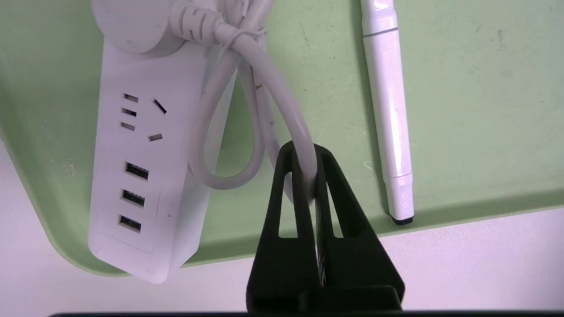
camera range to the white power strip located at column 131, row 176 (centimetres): 16.6
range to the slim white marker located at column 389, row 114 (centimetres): 15.4
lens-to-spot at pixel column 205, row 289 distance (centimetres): 19.9
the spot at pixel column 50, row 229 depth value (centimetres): 16.5
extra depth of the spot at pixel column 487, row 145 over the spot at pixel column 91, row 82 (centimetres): 3.6
